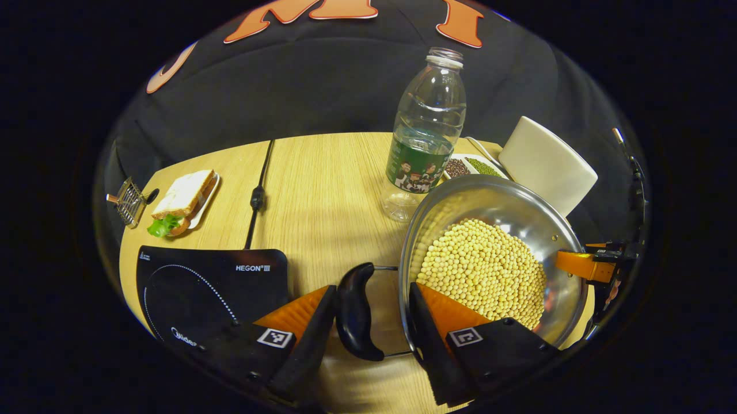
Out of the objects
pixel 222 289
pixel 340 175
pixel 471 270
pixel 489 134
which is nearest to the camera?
pixel 222 289

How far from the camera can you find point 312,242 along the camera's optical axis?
0.194 meters

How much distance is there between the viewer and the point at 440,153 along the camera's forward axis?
0.447 feet

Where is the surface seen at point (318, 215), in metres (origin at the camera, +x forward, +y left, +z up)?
(0.215, 0.060, -0.010)

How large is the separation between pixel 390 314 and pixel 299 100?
42.6cm

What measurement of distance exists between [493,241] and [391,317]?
0.501 ft

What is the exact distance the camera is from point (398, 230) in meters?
0.212

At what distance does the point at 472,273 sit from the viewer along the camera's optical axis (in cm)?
15.9

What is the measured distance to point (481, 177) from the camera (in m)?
0.163

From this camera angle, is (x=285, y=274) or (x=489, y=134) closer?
(x=285, y=274)

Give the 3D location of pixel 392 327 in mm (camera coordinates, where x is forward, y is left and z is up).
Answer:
(141, -24, -130)

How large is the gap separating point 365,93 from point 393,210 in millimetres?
280

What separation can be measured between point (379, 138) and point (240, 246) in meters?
0.322

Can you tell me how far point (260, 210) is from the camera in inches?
8.49

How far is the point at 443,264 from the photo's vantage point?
0.165m

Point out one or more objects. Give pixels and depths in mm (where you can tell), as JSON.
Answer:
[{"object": "black induction cooktop", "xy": [201, 287]}, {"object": "clear water bottle", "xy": [429, 126]}, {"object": "plate", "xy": [206, 208]}, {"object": "small metal rack", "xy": [129, 200]}, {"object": "black cable", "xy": [257, 195]}, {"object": "steel pot", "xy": [460, 200], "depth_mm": 173}]

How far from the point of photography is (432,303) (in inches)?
3.76

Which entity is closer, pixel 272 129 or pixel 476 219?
pixel 476 219
